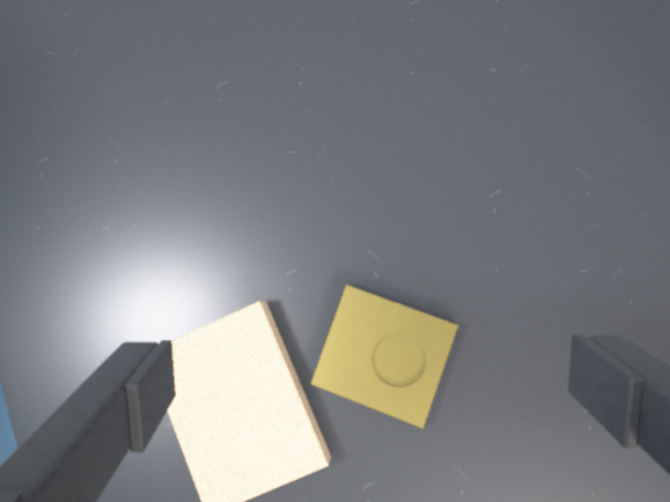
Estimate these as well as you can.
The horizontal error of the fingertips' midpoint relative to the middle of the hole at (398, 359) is 1.3 in.
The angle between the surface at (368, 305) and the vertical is 90 degrees.
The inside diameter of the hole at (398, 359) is 1.7 in.
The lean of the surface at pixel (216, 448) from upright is 90 degrees.
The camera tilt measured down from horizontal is 82 degrees.
